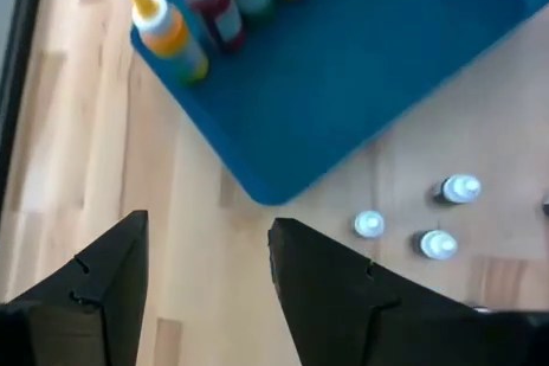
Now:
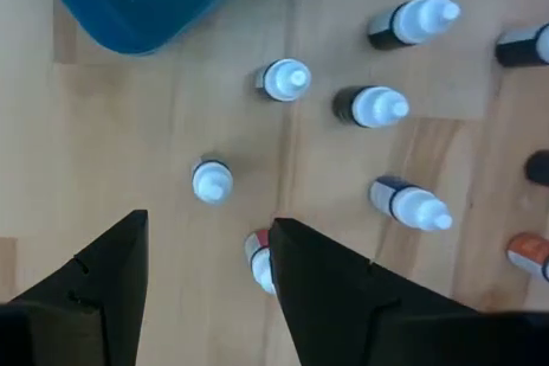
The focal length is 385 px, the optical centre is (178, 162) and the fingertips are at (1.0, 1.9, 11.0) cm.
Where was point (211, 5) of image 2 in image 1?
[322, 175]
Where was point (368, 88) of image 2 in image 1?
[430, 231]
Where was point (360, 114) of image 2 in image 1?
[425, 249]
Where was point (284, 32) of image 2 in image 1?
[370, 194]
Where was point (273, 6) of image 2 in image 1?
[360, 178]
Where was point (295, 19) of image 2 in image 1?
[376, 185]
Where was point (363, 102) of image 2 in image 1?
[425, 240]
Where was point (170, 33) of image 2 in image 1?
[295, 192]
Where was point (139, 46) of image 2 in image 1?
[273, 199]
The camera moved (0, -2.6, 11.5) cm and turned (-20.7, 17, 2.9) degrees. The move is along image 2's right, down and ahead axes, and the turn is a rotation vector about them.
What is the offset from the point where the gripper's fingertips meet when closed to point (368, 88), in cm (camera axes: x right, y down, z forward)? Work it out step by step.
In image 1: (430, 231)
Lens distortion: small
Corrected for the turn = (430, 231) rotated by (20.7, -17, -2.9) degrees = (290, 81)
Shift in x = 290 - 368 = -78 px
Pixels from centre = 290 - 178 = 112 px
Depth = (focal length · move right - pixels from centre · move ahead) / shift = (385 · 0 - 112 · 11.5) / (-78) = (0 - 1288) / (-78) = -1288 / (-78) = 16.5 cm
Right of the camera = (x - centre x) · depth / focal length = (368 - 178) · 16.5 / 385 = 8.1 cm
Down from the camera = (y - centre y) · depth / focal length = (88 - 162) · 16.5 / 385 = -3.2 cm
From the fingertips = (right, down, depth) - fingertips = (8.1, -3.2, 16.5) - (1.0, 1.9, 11.0) = (7.1, -5.1, 5.5) cm
Between the fingers? no
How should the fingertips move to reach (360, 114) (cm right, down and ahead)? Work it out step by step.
In image 1: (425, 249)
Lens distortion: small
Corrected for the turn = (425, 249) rotated by (20.7, -17, -2.9) degrees = (284, 97)
Shift in x = 284 - 360 = -76 px
Pixels from centre = 284 - 178 = 106 px
Depth = (focal length · move right - pixels from centre · move ahead) / shift = (385 · 0 - 106 · 11.5) / (-76) = (0 - 1219) / (-76) = -1219 / (-76) = 16.0 cm
Right of the camera = (x - centre x) · depth / focal length = (360 - 178) · 16.0 / 385 = 7.6 cm
Down from the camera = (y - centre y) · depth / focal length = (114 - 162) · 16.0 / 385 = -2.0 cm
From the fingertips = (right, down, depth) - fingertips = (7.6, -2.0, 16.0) - (1.0, 1.9, 11.0) = (6.6, -3.9, 5.0) cm
Between the fingers? no
